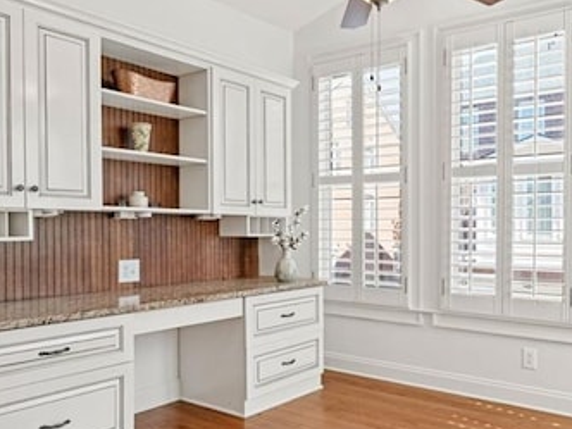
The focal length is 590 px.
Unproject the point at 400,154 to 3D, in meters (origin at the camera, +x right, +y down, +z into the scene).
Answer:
(0.83, -0.43, 4.22)

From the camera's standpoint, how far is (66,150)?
3131mm

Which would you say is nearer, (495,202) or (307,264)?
(495,202)

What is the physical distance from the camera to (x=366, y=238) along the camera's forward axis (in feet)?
14.5

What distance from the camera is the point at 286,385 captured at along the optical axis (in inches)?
154

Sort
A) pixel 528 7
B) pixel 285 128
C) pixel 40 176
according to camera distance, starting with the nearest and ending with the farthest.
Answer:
1. pixel 40 176
2. pixel 528 7
3. pixel 285 128

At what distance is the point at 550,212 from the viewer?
3500 millimetres

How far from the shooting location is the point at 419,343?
4.16 meters

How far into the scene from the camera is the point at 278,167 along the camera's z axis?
14.2 feet

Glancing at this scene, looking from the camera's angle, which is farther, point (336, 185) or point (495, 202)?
point (336, 185)

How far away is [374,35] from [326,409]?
267 cm

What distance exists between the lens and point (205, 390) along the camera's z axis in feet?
12.8

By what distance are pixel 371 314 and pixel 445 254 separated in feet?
2.59

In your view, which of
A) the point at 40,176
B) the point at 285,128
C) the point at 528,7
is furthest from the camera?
the point at 285,128

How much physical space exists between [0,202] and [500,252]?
2.82m

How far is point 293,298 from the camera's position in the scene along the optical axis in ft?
13.1

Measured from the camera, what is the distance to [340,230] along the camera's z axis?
459 cm

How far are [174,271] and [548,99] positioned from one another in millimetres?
2660

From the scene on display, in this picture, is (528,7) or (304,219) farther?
(304,219)

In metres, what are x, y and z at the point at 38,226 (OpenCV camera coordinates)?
(-1.32, 0.07, 3.39)

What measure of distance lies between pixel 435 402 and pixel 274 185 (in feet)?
6.10

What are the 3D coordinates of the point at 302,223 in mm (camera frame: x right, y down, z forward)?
(147, 72, 4836)

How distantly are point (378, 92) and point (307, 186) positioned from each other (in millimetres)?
977
